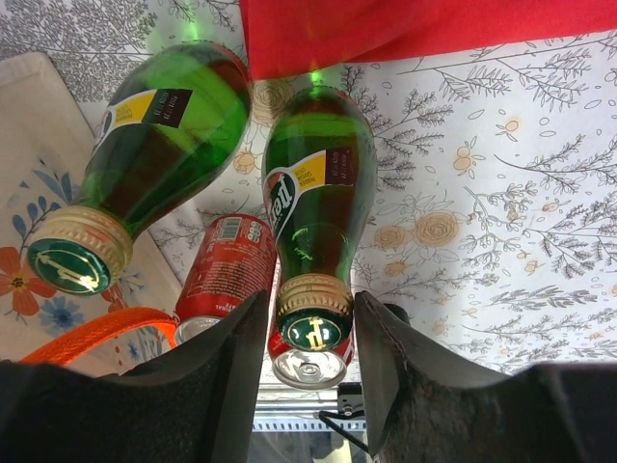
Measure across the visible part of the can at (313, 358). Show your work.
Physical size ~ 5.8 cm
Edges: (270, 355), (350, 362)
Size in pixels = sqrt((350 - 270)**2 + (362 - 355)**2) = 80 px
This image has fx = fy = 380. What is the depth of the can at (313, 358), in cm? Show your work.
Depth = focal length * physical size / size in pixels = 380 * 5.8 / 80 = 27.6 cm
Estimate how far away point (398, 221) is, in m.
0.331
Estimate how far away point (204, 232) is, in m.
0.347
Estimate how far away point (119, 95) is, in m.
0.170
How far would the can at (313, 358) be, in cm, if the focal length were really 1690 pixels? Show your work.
Depth = focal length * physical size / size in pixels = 1690 * 5.8 / 80 = 122.5 cm
